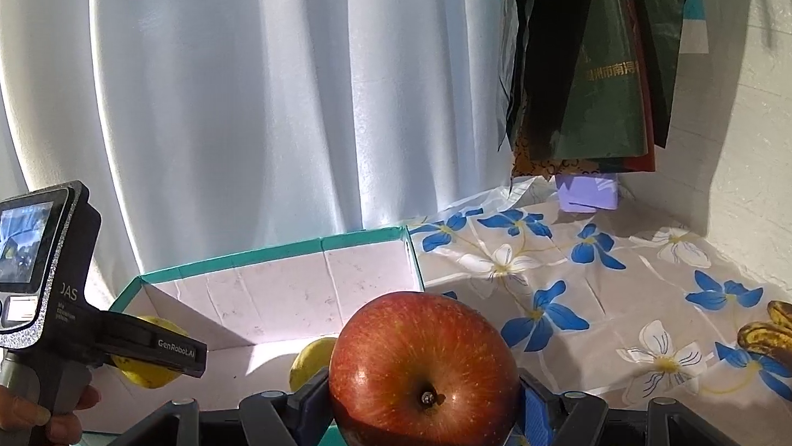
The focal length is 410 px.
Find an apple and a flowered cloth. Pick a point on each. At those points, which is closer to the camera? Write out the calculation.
Apple: at (424, 379), depth ≈ 11.0 cm
Flowered cloth: at (618, 305), depth ≈ 39.5 cm
Depths: 11.0 < 39.5
Closer: apple
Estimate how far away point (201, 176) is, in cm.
47.6
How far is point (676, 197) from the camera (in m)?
0.51
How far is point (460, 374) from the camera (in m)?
0.11
